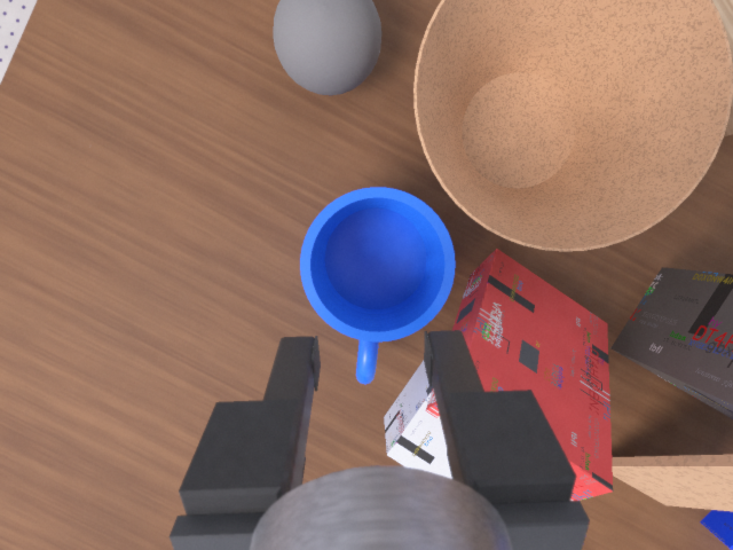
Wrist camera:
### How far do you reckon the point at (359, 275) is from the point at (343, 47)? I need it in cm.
12

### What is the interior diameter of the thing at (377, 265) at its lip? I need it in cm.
6

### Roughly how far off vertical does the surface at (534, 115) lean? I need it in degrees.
90

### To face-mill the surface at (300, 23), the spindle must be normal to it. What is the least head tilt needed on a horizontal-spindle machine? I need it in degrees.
66

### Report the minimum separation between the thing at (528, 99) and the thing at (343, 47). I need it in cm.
3

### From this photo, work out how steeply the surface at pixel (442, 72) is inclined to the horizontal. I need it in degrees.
63

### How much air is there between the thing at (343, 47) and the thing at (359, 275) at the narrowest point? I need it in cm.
6

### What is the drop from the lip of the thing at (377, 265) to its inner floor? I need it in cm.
6

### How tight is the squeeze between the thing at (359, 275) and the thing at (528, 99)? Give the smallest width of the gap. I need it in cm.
1

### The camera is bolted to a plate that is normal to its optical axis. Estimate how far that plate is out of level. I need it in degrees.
5

